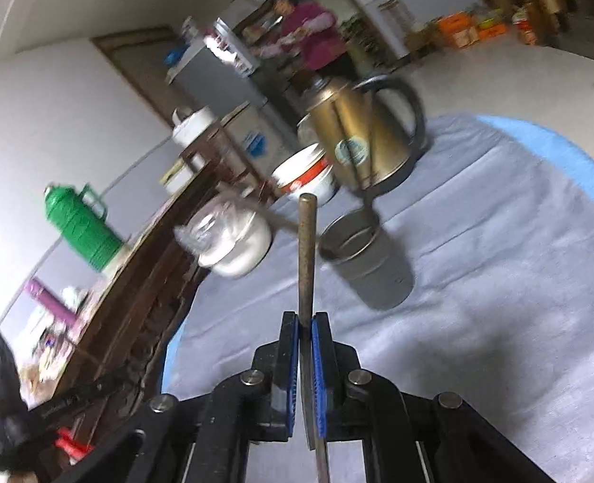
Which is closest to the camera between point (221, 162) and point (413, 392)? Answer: It's point (413, 392).
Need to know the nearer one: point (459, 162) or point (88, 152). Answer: Closer: point (459, 162)
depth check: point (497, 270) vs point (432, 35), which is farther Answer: Point (432, 35) sits farther back.
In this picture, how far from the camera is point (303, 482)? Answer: Close to 223 millimetres.
